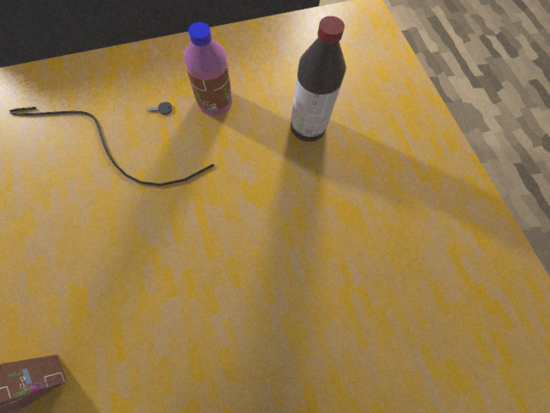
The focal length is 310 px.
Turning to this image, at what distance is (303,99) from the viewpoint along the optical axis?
0.446 metres

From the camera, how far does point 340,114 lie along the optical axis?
0.559 metres

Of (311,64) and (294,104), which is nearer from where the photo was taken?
(311,64)

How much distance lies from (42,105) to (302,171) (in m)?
0.474

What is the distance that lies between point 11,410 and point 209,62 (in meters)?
0.504

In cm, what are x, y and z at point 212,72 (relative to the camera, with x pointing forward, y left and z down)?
(45.7, 9.3, -19.9)

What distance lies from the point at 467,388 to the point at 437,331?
0.248 feet

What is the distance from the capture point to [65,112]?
534 millimetres

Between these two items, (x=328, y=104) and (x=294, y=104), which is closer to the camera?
(x=328, y=104)

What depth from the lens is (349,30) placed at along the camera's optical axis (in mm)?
633

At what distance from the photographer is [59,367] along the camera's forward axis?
397 millimetres

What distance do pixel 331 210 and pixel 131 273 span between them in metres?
0.316

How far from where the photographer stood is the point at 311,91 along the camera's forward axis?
424 mm

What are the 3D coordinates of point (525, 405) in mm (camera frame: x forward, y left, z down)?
(407, -333, 264)

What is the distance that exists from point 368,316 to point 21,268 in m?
0.504

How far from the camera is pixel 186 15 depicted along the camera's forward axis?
0.890 m

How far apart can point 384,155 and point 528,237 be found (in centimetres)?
128.2

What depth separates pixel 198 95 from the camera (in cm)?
50.9

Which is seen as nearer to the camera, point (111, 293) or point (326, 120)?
point (111, 293)

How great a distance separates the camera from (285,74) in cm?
58.6

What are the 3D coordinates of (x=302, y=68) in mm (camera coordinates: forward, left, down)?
(409, -36, -184)
